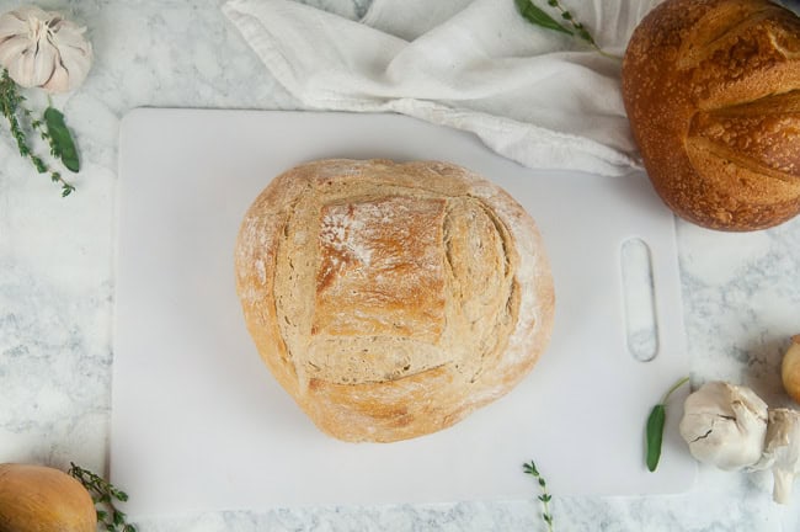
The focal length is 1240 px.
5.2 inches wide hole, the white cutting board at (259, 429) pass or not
no
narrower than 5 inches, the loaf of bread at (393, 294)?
no
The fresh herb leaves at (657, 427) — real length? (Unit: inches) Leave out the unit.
2.6
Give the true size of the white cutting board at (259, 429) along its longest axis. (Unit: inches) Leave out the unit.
15.2
